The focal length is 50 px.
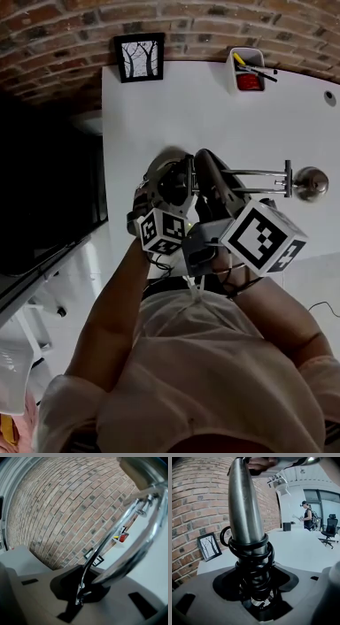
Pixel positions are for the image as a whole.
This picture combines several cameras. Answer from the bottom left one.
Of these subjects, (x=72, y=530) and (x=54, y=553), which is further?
(x=54, y=553)

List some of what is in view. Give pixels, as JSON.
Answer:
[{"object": "wider chrome bar", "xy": [138, 545]}]

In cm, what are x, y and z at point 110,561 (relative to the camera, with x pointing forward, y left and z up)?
(32.7, -19.9, -15.0)

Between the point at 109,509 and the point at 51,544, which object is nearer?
the point at 109,509

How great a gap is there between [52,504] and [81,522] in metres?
0.28

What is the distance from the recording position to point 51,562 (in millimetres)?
473

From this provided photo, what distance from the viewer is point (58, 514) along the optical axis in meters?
0.33

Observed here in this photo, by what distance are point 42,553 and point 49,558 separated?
0.10 meters

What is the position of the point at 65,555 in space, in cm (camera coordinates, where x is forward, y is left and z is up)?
(44.0, 17.4, -13.9)

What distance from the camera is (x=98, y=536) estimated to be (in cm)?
38.7

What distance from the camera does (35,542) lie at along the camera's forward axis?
39.6 cm

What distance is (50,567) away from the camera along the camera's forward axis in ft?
1.65

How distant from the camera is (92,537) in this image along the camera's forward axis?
38.9 centimetres

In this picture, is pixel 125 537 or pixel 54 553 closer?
pixel 125 537

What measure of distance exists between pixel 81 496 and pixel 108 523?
0.28 metres

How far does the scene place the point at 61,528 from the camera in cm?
36.2

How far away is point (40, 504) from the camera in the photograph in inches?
11.16

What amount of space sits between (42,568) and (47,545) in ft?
0.80
